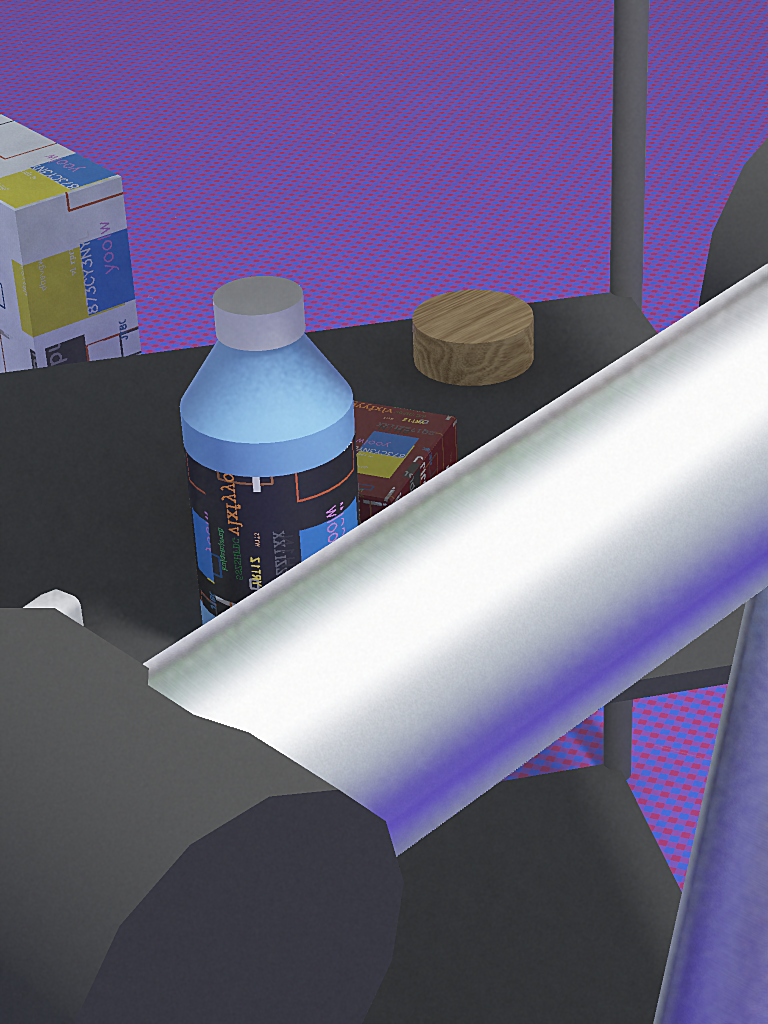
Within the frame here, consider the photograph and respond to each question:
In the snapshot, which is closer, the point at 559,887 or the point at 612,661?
the point at 612,661

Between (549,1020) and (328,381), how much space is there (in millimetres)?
396

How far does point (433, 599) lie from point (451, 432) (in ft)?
1.324

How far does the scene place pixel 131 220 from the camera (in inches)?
70.94

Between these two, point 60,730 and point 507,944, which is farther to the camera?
point 507,944

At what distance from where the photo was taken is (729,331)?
0.483 m

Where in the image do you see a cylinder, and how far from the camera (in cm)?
(473, 337), 90.9 cm

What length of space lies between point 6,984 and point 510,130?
162.9cm

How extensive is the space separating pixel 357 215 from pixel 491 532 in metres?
1.372

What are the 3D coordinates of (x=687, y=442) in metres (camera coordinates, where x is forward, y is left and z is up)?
(0.462, -0.066, 0.015)

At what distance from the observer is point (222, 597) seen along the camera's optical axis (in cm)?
73.6

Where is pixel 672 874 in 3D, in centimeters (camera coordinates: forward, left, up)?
(105.6, -14.4, -18.1)

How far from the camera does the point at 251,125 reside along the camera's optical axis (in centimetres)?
198.0

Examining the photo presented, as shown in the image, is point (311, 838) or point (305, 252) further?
point (305, 252)

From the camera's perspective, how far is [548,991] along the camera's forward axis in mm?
991

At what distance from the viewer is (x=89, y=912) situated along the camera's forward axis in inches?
14.64

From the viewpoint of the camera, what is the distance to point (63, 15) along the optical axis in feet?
7.485

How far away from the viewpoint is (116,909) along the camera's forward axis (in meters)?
0.369
